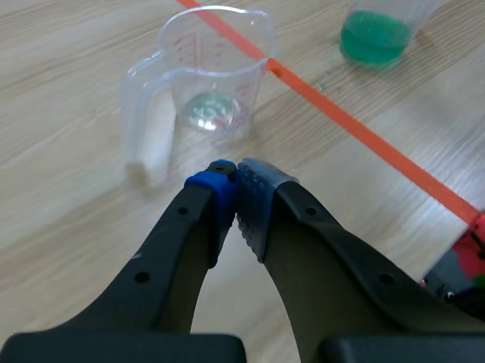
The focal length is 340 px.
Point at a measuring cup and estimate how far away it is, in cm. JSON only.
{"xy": [212, 79], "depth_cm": 25.5}
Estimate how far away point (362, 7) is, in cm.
35.7
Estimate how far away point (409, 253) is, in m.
0.256
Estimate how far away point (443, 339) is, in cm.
4.5
